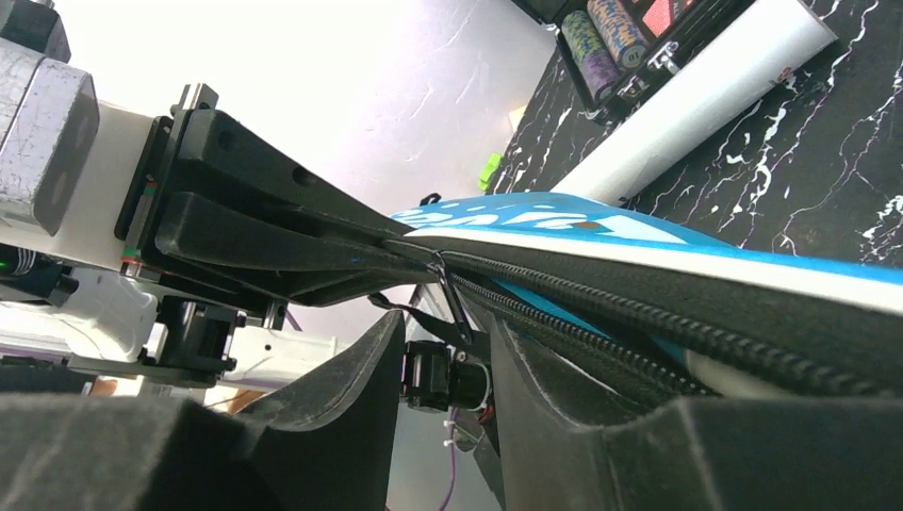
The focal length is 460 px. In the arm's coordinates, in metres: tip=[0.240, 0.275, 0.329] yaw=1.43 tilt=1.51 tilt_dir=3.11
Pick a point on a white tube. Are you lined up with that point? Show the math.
White tube: at (775, 36)
Spot straight below the gripper: (870, 438)
Offset right in the picture ≈ 0.078 m, ignoring height (the point only appears left of the landing spot because of the viewpoint)
Offset up in the picture ≈ 0.281 m
Picture right, in the arm's axes = (cos(yaw), sin(yaw)) = (cos(1.43), sin(1.43)) = (0.140, 0.990)
Picture up, in the arm's axes = (-sin(yaw), cos(yaw)) = (-0.990, 0.140)
Move = offset right × picture right + offset up × picture up = 0.078 × (0.140, 0.990) + 0.281 × (-0.990, 0.140) = (-0.267, 0.117) m
New position = tip + move = (0.240, 0.275) + (-0.267, 0.117) = (-0.027, 0.392) m
Distance to move = √((-0.267)² + 0.117²) = 0.292 m
Lined up (within 0.02 m)? 0.292 ≥ 0.02, so no
